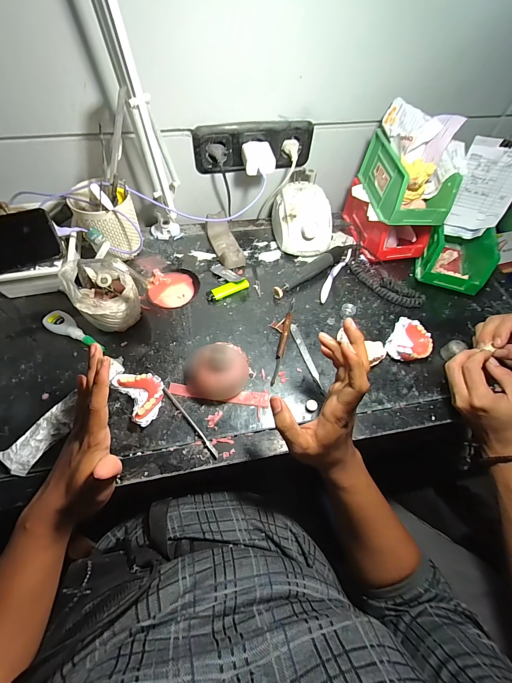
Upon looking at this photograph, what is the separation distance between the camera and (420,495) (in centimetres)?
87.2

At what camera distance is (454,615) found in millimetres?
332

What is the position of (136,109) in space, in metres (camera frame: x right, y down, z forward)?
(-0.163, -0.317, 0.406)

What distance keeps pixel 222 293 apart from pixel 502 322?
0.422 meters

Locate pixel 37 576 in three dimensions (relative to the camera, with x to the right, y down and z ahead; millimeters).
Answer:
(-222, 239, 302)

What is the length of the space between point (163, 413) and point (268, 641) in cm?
26.4

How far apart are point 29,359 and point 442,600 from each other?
640mm

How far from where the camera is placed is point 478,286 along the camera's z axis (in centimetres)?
51.2

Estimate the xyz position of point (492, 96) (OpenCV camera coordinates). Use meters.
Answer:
(0.459, -0.476, 0.578)

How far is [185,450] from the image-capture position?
39.2 centimetres

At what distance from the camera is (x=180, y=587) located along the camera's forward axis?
30.0cm

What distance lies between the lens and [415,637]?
32.2 centimetres

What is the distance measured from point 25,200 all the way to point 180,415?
0.456 meters

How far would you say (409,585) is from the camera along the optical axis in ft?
1.193

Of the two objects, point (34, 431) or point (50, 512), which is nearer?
point (50, 512)

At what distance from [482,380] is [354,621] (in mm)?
306

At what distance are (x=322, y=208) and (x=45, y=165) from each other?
493 millimetres

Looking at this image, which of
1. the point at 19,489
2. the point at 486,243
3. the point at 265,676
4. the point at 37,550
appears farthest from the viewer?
the point at 486,243

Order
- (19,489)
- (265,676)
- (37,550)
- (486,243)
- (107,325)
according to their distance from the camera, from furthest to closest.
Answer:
(486,243)
(107,325)
(19,489)
(37,550)
(265,676)

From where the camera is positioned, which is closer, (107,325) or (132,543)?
(132,543)

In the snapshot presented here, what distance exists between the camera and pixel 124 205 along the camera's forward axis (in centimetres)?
49.2

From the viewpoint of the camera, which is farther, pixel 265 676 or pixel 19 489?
pixel 19 489

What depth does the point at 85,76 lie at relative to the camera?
1.401 ft
